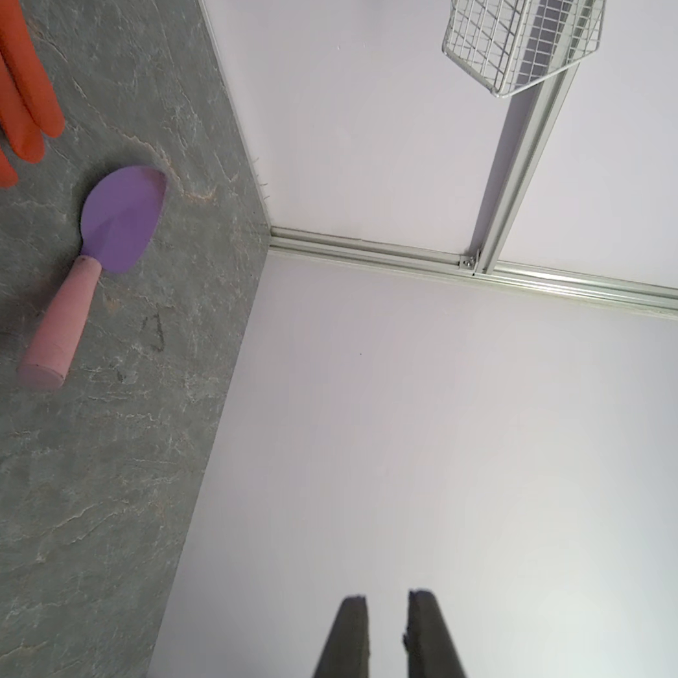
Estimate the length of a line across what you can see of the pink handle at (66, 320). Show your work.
True span ≈ 10.3 cm
Opposite edges: (33, 388), (97, 260)
Span in pixels = √((97 - 33)² + (388 - 260)²) = 143 px
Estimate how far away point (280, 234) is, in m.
0.813
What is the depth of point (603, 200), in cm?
63.7
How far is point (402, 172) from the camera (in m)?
0.660
